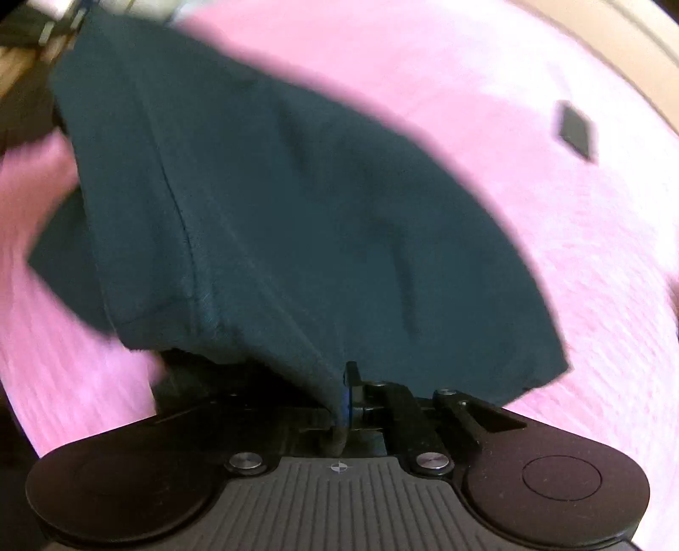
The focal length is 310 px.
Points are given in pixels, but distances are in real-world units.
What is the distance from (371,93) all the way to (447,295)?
26.8 cm

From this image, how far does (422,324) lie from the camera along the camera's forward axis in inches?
8.17

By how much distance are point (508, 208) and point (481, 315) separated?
14.0cm

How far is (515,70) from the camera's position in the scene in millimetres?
425

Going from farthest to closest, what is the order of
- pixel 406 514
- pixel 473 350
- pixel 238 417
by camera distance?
pixel 473 350 → pixel 238 417 → pixel 406 514

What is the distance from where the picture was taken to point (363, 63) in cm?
35.9

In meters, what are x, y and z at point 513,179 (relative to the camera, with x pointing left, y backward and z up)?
(-0.199, -0.298, 0.124)

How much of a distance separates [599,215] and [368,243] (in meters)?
0.345

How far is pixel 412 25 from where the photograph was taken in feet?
1.462

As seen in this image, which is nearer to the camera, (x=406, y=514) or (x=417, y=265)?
(x=406, y=514)

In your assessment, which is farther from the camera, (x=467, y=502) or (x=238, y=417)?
(x=238, y=417)

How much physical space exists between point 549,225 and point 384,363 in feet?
0.807

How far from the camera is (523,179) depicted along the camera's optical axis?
0.300 m

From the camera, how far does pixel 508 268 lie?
9.07 inches

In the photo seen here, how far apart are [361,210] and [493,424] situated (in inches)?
7.18

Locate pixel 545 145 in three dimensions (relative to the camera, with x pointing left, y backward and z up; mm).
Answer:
(-298, -339, 206)

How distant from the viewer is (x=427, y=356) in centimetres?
20.1

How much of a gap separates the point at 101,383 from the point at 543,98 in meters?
0.733

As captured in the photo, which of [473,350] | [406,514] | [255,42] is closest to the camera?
[406,514]

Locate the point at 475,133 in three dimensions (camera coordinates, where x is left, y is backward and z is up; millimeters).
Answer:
(-168, -320, 189)

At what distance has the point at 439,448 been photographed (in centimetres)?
6.0

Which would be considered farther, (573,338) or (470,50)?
(470,50)

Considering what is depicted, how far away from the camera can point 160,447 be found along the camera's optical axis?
0.183 ft
